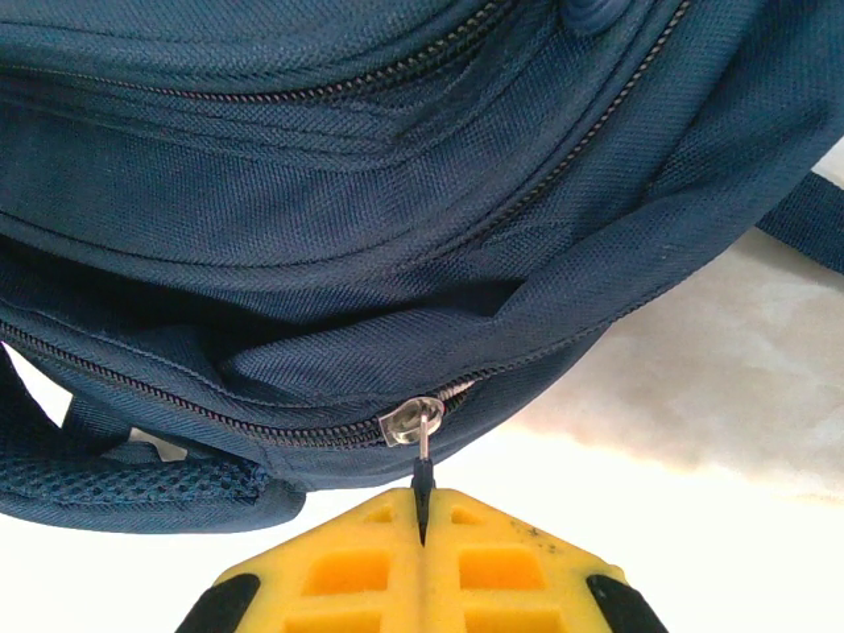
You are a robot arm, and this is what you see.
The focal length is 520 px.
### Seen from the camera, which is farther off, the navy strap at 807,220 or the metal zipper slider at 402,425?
the navy strap

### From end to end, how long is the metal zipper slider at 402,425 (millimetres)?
14 mm

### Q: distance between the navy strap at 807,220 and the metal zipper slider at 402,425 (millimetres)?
135 mm

